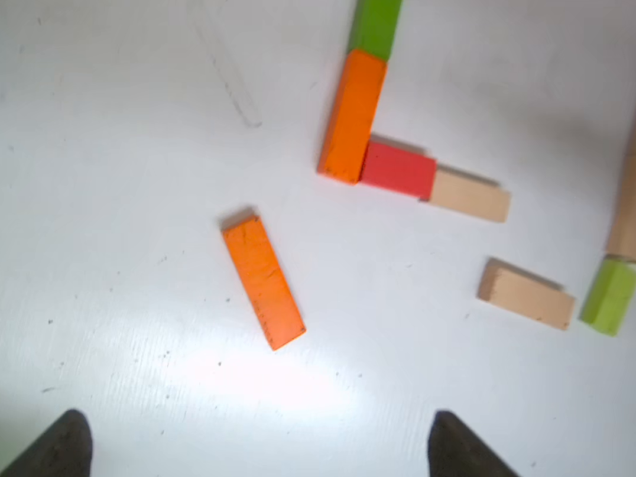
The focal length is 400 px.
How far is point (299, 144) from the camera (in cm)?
29.2
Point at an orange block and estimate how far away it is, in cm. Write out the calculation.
Position in the image: (248, 245)
Opposite edges: (239, 223), (289, 342)
Apparent size = √((289 − 239)² + (342 − 223)²) = 129 px
True size ≈ 8.9 cm
Distance = focal length × true size / apparent size = 400 × 8.9 / 129 = 27.6 cm
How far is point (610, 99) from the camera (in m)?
0.36
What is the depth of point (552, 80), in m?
0.34
